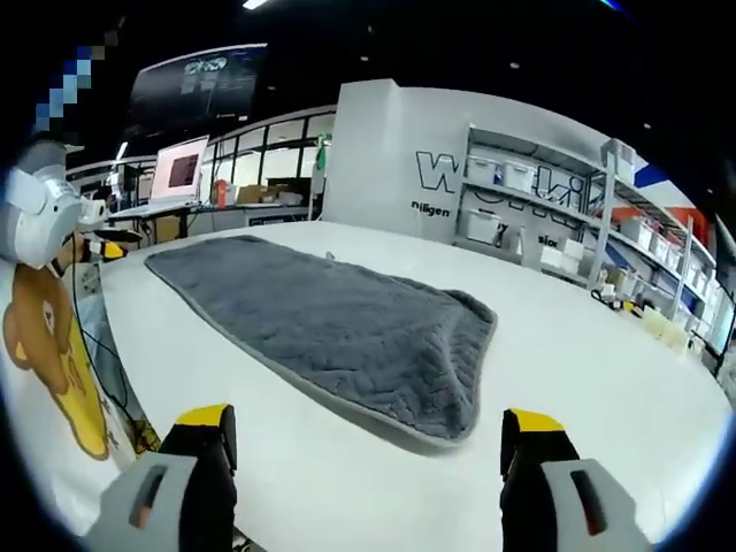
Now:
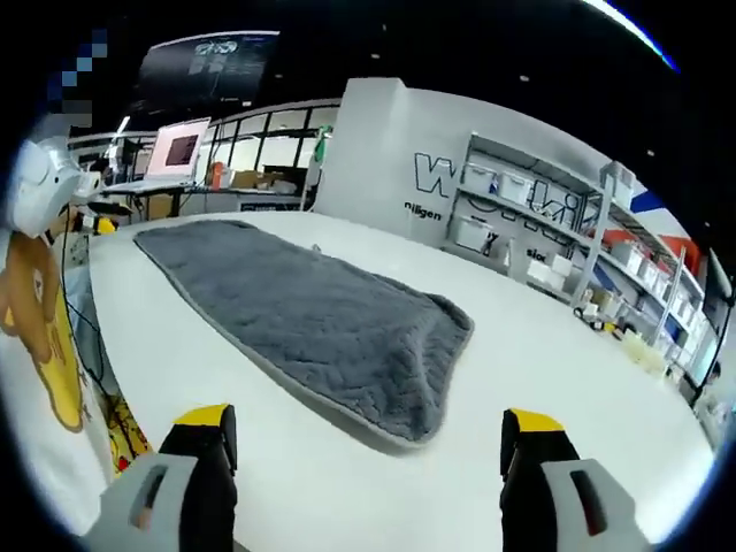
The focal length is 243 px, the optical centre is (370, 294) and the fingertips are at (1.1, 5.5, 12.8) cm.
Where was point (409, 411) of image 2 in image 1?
[443, 410]
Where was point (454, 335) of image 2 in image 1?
[478, 328]
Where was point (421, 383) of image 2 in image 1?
[452, 380]
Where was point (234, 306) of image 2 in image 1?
[252, 321]
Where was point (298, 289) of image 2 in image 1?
[315, 298]
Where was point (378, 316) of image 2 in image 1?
[401, 318]
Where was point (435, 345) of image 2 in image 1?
[460, 341]
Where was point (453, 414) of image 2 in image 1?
[486, 409]
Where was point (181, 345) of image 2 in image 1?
[202, 364]
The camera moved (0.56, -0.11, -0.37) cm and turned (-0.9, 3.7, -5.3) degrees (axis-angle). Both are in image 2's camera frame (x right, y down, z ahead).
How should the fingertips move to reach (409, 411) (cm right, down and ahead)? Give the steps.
In image 1: (443, 410)
Lens distortion: too large to triangulate
Estimated depth ≈ 17.2 cm
Right of the camera ≈ 3.1 cm
Down from the camera ≈ 9.1 cm
Offset = (right, down, depth) − fingertips = (3.1, 9.1, 17.2) − (1.1, 5.5, 12.8) = (2.0, 3.6, 4.4) cm
Between the fingers? no
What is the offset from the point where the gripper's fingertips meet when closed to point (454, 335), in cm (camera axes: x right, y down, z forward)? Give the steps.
In image 1: (478, 328)
Lens distortion: small
Without the rotation = (478, 328) rotated by (0.9, -3.7, 5.3) degrees = (456, 332)
Disparity in y = 332 − 335 = -3 px, too small to triangulate
Estimated depth ≈ 31.5 cm
Right of the camera ≈ 11.6 cm
Down from the camera ≈ 5.6 cm
Offset = (right, down, depth) − fingertips = (11.6, 5.6, 31.5) − (1.1, 5.5, 12.8) = (10.5, 0.1, 18.7) cm
Between the fingers? no
